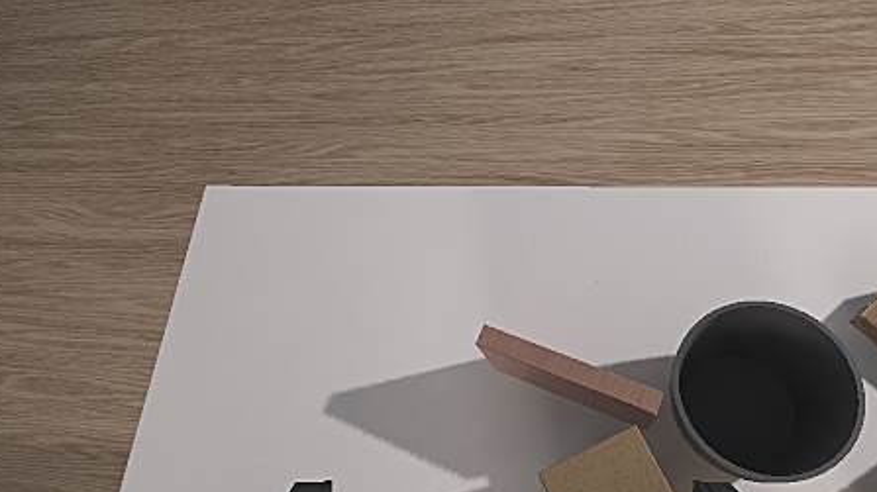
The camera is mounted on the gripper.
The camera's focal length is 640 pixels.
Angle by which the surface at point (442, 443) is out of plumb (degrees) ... 90
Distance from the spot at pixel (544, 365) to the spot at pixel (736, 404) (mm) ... 156
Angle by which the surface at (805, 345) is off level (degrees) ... 85
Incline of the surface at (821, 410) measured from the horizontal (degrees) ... 79
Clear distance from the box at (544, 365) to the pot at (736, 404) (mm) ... 5
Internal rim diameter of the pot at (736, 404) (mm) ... 98
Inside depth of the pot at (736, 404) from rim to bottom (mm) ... 86
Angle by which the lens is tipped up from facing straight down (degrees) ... 26
